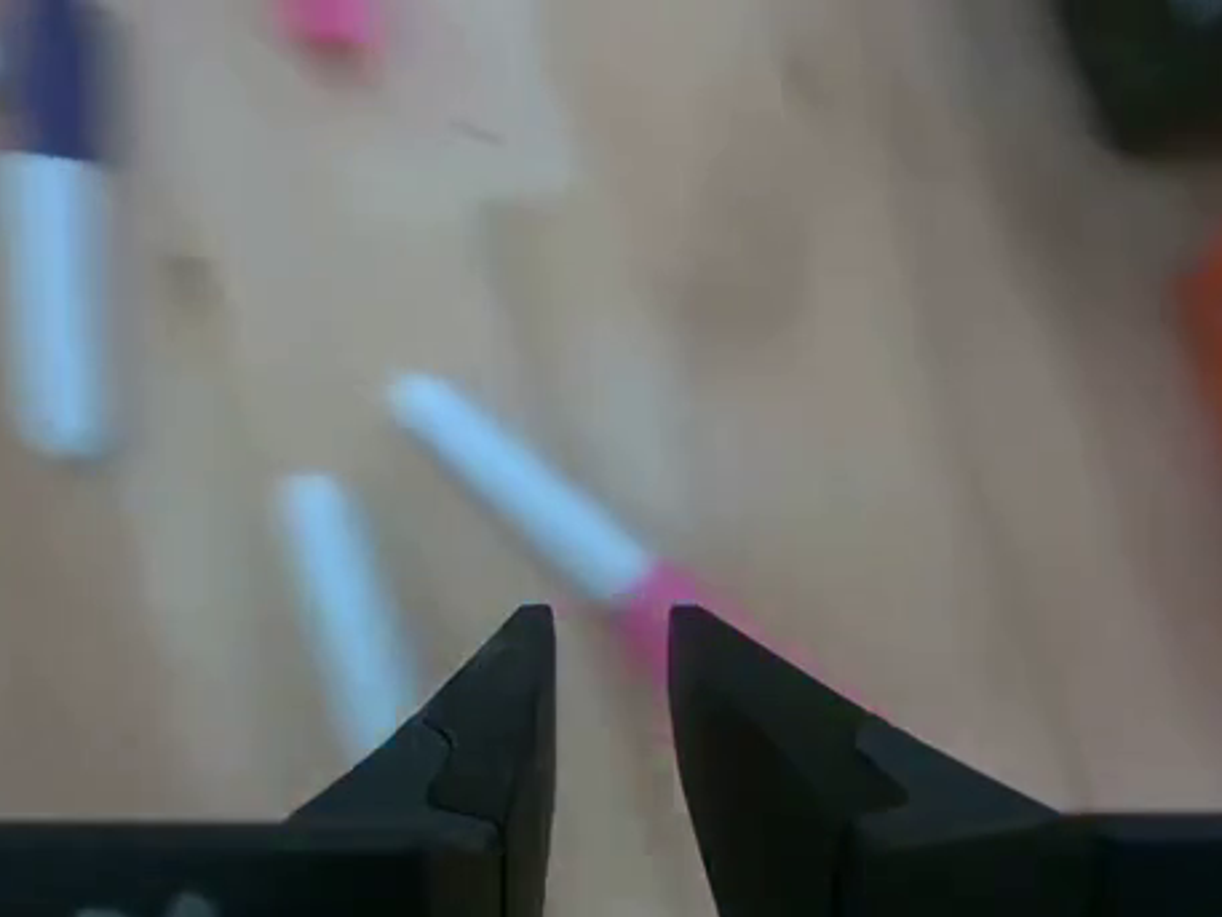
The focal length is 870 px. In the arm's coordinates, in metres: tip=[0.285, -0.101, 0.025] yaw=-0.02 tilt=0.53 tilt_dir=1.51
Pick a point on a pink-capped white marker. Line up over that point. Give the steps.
Pink-capped white marker: pixel (538, 509)
Spot straight below the gripper: (585, 633)
Error right in the image ≈ -0.007 m
Error up in the image ≈ 0.021 m
Image right, in the arm's axes = (cos(yaw), sin(yaw)) = (cos(-0.02), sin(-0.02)) = (1.000, -0.020)
Image up, in the arm's axes = (-sin(yaw), cos(yaw)) = (0.020, 1.000)
Move = error right × image right + error up × image up = -0.007 × (1.000, -0.020) + 0.021 × (0.020, 1.000) = (-0.007, 0.021) m
Goal = tip + move = (0.285, -0.101) + (-0.007, 0.021) = (0.278, -0.080) m
Length of the move = √((-0.007)² + 0.021²) = 0.022 m
Already lined up (within 0.02 m)? 0.022 ≥ 0.02, so no
